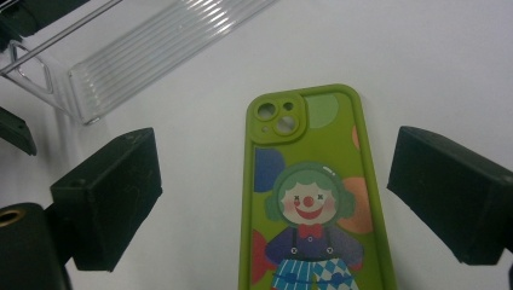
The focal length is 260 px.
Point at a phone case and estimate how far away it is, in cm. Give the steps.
Pixel: (313, 244)
Endpoints: (243, 187), (376, 187)
Apparent span = 376 - 243 = 133 px
True span ≈ 7.5 cm
Distance = focal length · true span / apparent span = 260 · 7.5 / 133 = 14.7 cm
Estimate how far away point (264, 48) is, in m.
0.227
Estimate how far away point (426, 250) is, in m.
0.131
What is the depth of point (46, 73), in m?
0.236
